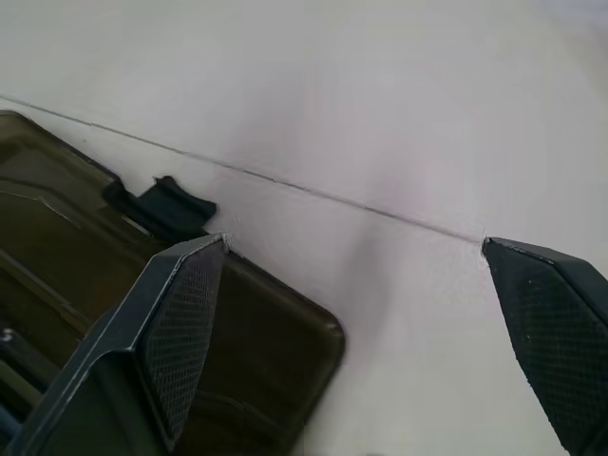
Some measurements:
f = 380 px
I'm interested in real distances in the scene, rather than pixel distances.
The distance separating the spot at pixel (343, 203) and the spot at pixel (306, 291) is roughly 0.056 metres.
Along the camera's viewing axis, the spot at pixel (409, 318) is 0.169 metres out.
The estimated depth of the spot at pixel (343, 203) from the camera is 0.203 metres.
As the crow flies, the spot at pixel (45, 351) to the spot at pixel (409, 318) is 0.152 metres.
